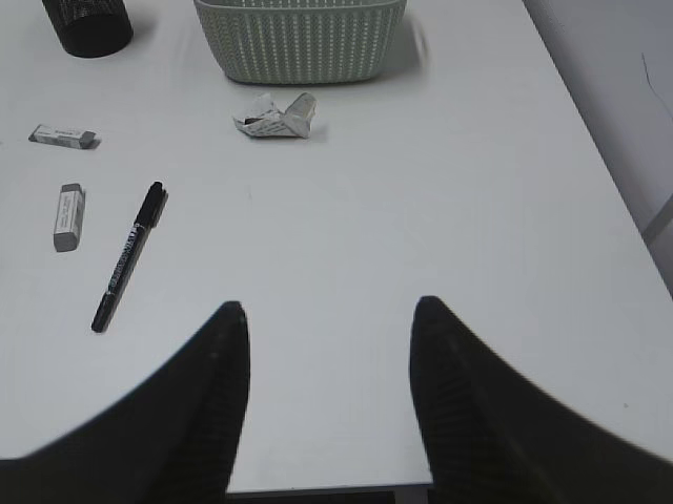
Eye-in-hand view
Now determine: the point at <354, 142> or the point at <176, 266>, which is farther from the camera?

The point at <354, 142>.

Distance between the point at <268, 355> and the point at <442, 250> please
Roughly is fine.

15 centimeters.

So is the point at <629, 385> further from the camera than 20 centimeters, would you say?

Yes.

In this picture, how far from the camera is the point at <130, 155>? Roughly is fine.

46 centimeters.

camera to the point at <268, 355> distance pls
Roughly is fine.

35 centimeters.

